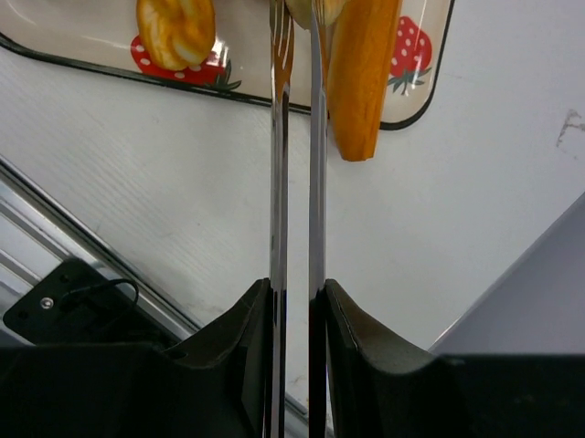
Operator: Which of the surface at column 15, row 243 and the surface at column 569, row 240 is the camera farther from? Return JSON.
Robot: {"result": "surface at column 569, row 240"}
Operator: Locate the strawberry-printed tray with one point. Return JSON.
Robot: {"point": [93, 66]}
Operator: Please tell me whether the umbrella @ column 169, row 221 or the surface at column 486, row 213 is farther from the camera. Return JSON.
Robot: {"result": null}
